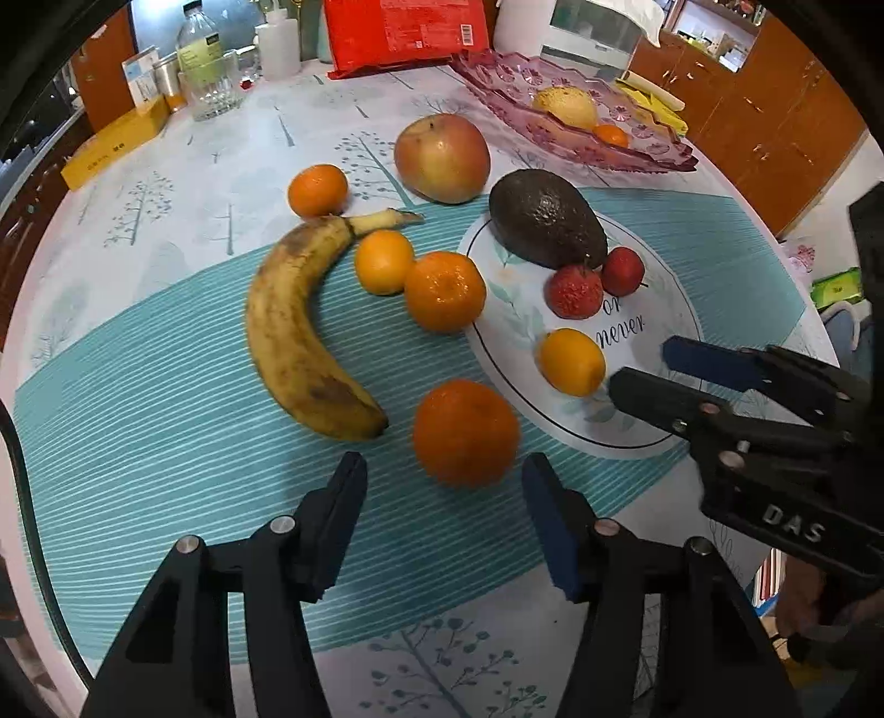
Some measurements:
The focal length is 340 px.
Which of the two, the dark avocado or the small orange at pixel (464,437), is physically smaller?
the small orange

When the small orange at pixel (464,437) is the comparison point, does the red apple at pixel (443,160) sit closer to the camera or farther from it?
farther

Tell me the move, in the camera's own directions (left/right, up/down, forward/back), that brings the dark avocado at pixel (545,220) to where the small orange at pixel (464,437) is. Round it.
5 cm left, 11 cm down, 5 cm back

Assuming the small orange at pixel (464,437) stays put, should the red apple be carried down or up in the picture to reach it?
down

